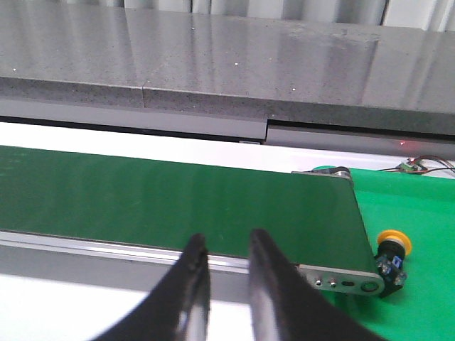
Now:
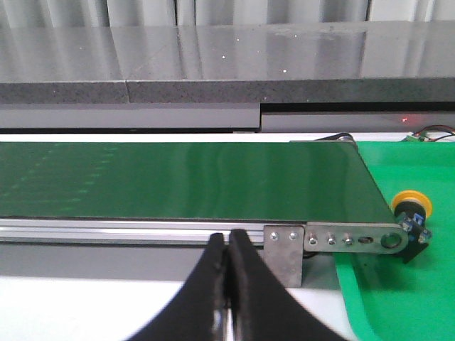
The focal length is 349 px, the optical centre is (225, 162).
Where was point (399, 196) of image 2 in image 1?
[383, 234]
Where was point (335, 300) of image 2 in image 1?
hidden
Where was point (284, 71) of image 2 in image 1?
[293, 87]
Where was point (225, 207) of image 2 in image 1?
[229, 241]
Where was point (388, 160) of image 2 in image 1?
[380, 189]
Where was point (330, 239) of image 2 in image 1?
[318, 280]
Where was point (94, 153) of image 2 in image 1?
[113, 169]
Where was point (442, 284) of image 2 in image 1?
[409, 320]
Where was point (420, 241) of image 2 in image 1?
[396, 283]
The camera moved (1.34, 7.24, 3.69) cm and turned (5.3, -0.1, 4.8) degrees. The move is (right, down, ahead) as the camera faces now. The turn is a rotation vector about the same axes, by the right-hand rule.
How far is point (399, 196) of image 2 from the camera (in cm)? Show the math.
Match in image 1: (383, 234)
Lens distortion: small
With the camera's turn undone = (383, 234) rotated by (-5.3, 0.1, -4.8) degrees = (394, 254)
Parallax in y = 254 - 196 = 58 px
Pixels from centre = 254 - 162 = 92 px
Depth = (focal length * move down - pixels from centre * move ahead) / parallax = (349 * 7.24 - 92 * 3.69) / 58 = (2526.76 - 339.48) / 58 = 2187.28 / 58 = 37.7 cm
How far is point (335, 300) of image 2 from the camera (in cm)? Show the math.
Match in image 1: hidden, so can't triangulate
Depth by eye: about 30.6 cm
